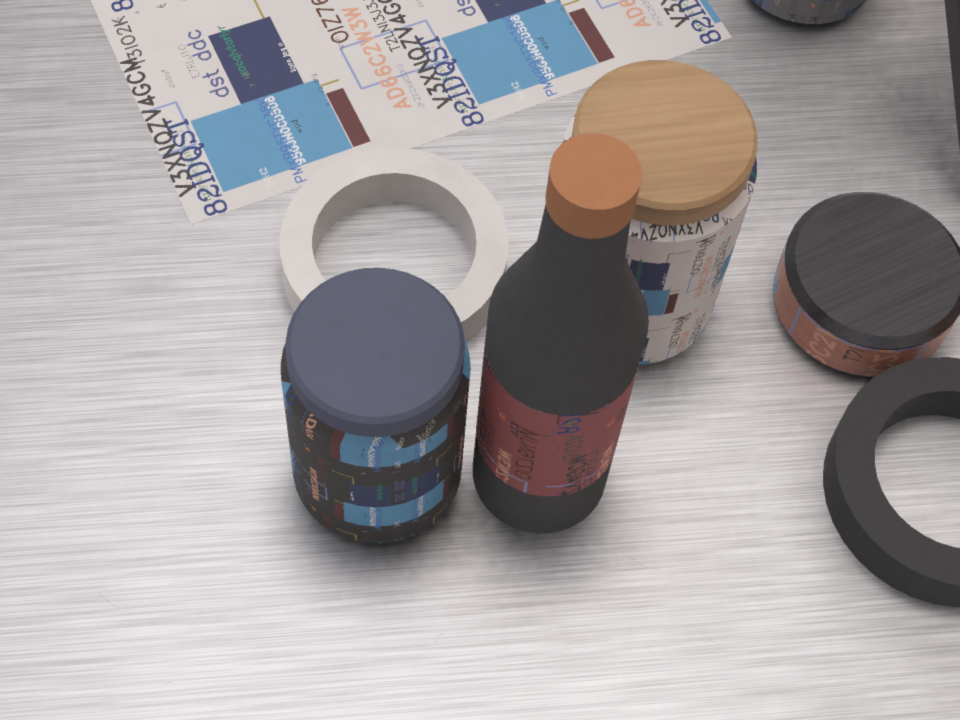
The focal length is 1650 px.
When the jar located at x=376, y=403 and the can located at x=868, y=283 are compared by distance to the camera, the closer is the jar.
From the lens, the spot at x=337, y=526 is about 70.1 cm away.
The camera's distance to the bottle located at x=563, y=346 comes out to 58.7 cm.
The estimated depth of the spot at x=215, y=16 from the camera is 84.9 cm.
